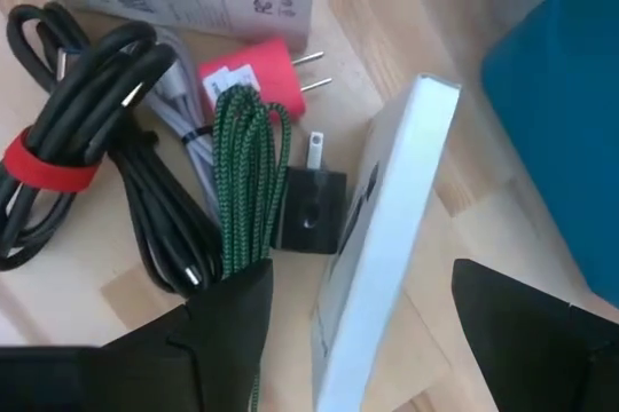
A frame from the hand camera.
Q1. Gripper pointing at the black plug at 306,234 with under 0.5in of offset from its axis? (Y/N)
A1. N

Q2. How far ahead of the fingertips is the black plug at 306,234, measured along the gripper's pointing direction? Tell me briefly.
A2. 2in forward.

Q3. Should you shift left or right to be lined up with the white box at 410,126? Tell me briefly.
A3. Right.

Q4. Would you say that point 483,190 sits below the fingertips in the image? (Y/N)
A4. N.

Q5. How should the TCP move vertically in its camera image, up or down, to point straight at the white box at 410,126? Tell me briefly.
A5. The answer is up.

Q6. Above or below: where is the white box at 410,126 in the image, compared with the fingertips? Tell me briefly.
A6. In the image, the white box at 410,126 is above the fingertips.

